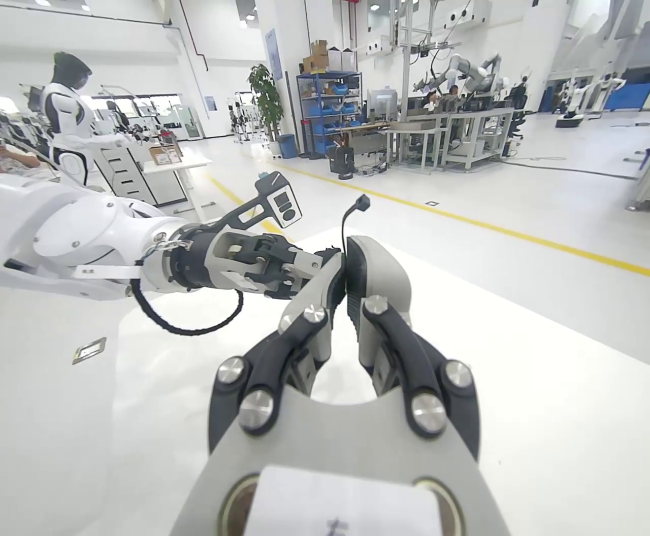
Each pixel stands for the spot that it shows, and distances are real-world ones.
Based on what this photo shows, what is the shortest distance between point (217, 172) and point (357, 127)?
2655mm

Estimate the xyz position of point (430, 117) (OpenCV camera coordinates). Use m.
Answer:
(1.312, -2.025, 3.427)

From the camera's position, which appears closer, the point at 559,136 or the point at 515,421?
the point at 515,421

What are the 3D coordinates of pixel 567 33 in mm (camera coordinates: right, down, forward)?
(4119, -4021, 4141)

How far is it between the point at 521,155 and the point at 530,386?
15.634 ft

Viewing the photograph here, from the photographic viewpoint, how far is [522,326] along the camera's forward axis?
38.4cm

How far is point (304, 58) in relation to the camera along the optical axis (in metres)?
3.959

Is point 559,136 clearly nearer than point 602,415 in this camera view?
No

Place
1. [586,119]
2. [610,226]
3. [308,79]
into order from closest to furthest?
[610,226], [308,79], [586,119]

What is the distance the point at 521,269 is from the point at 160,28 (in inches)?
306.46

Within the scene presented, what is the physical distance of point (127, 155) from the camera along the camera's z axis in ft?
7.775

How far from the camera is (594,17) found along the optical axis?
382.6 centimetres

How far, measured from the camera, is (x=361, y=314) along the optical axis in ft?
0.288

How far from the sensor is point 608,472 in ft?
0.741

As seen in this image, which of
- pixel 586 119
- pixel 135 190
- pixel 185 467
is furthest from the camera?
pixel 586 119

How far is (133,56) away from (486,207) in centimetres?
729.7

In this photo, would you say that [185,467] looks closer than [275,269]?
No

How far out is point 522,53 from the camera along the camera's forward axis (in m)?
4.376

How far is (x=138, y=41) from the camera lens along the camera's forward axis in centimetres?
468.9

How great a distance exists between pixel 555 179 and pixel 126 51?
8.023 metres

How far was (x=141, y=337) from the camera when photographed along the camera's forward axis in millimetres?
404

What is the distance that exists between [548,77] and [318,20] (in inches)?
179.13

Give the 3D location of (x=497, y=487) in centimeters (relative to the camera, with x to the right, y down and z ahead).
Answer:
(15.3, 23.7, 22.5)
